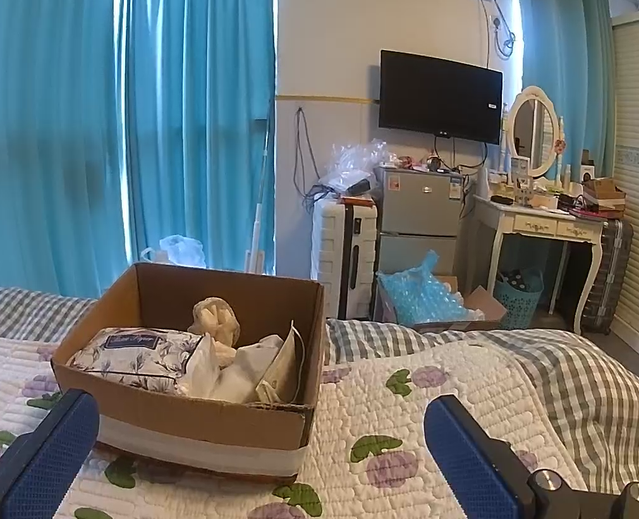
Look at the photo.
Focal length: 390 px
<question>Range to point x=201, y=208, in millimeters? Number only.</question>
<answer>2194</answer>
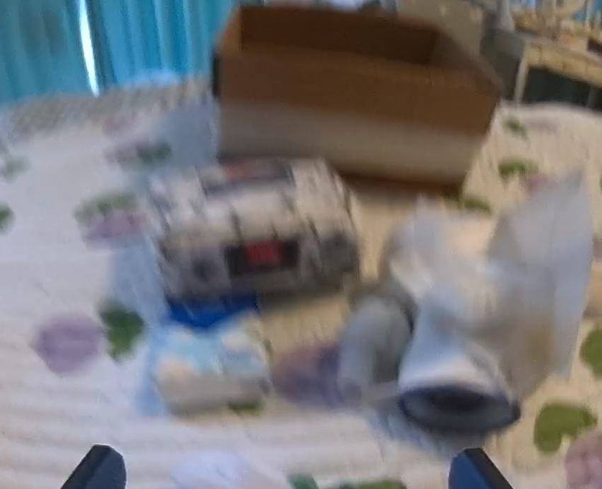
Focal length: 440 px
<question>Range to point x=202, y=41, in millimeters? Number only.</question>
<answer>2027</answer>
